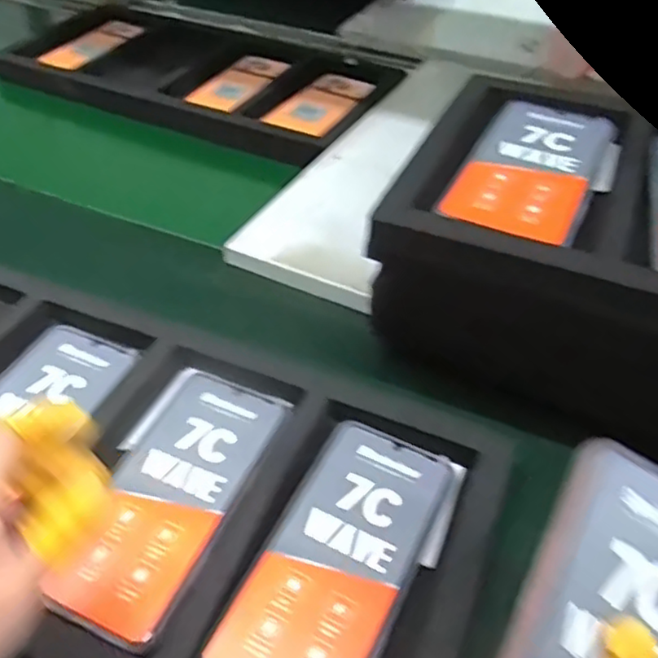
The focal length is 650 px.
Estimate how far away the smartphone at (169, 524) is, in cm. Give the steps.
Edge pixels: (233, 383), (85, 626)
Physical span across the line of sight ≈ 16.7 cm
Apparent span = sqrt((233 - 85)^2 + (626 - 383)^2) = 285 px
Distance = focal length * physical span / apparent span = 650 * 16.7 / 285 = 38.1 cm
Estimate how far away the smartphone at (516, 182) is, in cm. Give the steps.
Edge pixels: (468, 153), (608, 191)
Physical span across the line of sight ≈ 9.5 cm
Apparent span = sqrt((608 - 468)^2 + (191 - 153)^2) = 145 px
Distance = focal length * physical span / apparent span = 650 * 9.5 / 145 = 42.6 cm
